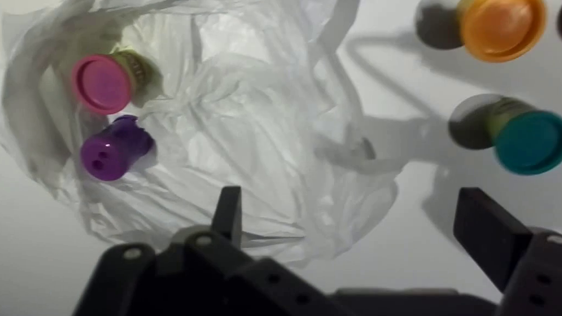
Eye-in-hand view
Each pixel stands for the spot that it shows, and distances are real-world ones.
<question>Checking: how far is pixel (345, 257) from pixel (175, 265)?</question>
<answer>36.0 centimetres</answer>
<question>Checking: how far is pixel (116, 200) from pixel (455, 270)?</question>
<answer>35.5 centimetres</answer>
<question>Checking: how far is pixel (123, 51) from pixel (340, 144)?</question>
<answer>20.8 centimetres</answer>
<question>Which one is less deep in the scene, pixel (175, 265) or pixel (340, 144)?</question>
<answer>pixel (175, 265)</answer>
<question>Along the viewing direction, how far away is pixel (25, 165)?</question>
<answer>32.5 centimetres</answer>
